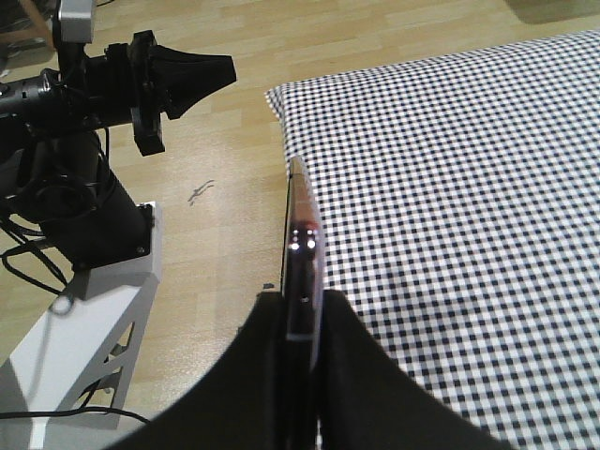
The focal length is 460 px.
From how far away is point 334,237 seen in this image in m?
0.85

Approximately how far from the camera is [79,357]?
0.49m

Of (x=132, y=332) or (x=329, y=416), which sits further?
(x=132, y=332)

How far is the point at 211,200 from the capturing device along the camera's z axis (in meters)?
1.70

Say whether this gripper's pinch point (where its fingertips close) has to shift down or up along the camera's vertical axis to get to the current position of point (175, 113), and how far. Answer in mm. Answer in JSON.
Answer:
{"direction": "up", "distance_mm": 121}

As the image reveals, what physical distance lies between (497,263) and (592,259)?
5.73 inches

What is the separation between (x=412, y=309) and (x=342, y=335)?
26.90 inches

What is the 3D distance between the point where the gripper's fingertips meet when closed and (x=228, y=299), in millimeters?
1328

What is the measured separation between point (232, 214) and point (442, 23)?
4.503 feet

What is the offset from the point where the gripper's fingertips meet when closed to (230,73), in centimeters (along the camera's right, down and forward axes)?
(-6.5, -16.0, 32.1)

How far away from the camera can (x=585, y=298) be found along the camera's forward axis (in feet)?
2.33

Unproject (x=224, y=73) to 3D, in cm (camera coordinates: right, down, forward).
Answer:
(-7.0, -12.9, 43.9)

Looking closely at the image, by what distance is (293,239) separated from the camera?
11.2 cm

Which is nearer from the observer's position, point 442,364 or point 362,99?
point 442,364

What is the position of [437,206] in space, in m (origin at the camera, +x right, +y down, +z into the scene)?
(0.255, -0.006, 0.857)

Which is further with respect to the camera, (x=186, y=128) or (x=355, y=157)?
(x=186, y=128)

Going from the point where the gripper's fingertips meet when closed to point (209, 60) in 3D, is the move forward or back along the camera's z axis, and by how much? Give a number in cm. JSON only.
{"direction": "forward", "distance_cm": 30.9}

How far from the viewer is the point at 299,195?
137 mm

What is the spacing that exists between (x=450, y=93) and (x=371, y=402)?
108.3cm

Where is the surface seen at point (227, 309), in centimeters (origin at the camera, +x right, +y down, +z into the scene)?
(-21.4, 29.9, 138.5)

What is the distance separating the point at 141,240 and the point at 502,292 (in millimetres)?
548

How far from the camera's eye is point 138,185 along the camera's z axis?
1.82m

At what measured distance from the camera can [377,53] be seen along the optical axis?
2.11 meters

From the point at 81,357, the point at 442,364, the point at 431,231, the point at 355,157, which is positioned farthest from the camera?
the point at 355,157

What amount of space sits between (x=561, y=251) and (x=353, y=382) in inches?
31.65

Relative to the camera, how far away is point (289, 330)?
0.326 feet

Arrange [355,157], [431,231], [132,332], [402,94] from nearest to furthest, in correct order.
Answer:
1. [132,332]
2. [431,231]
3. [355,157]
4. [402,94]
